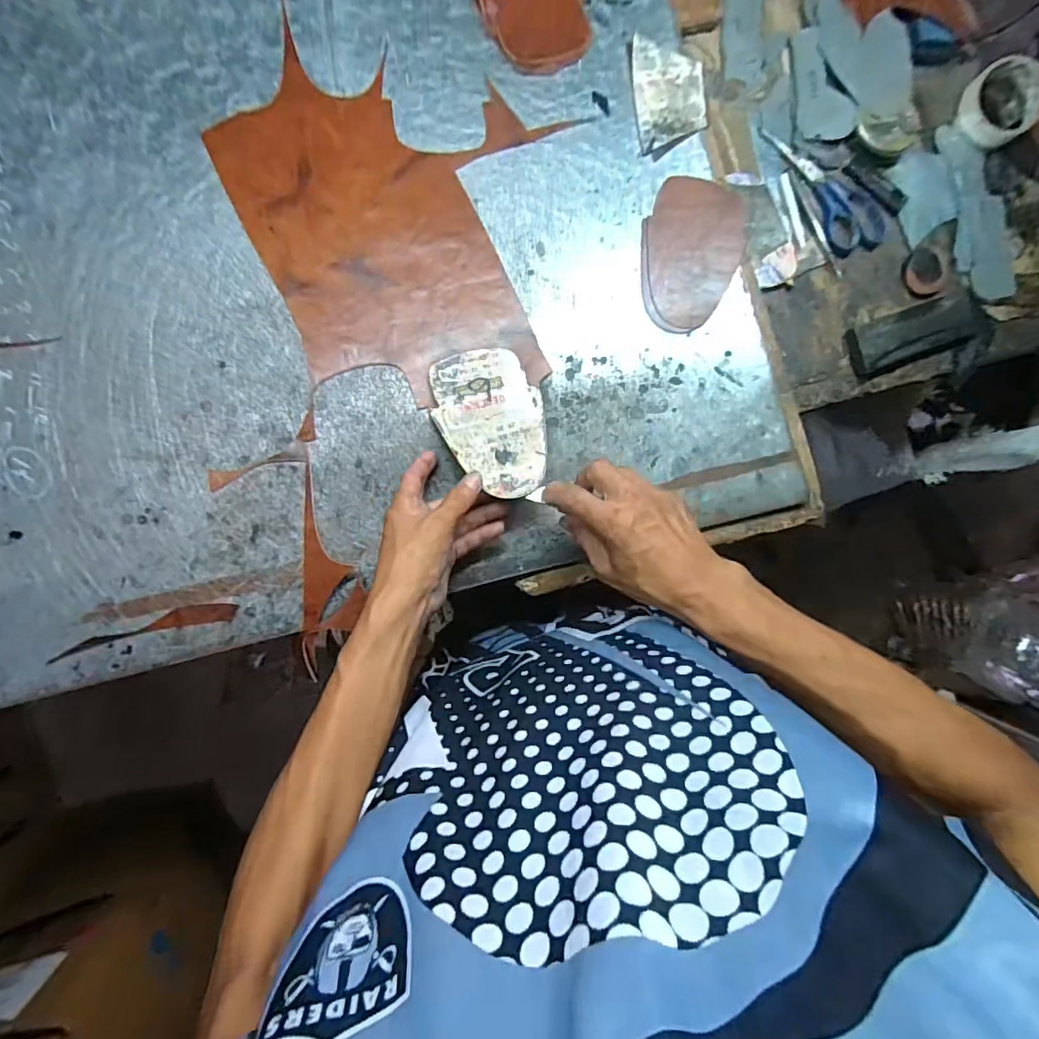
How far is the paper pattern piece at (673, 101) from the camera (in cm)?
54.7
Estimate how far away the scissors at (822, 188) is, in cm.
59.0
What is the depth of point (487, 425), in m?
0.477
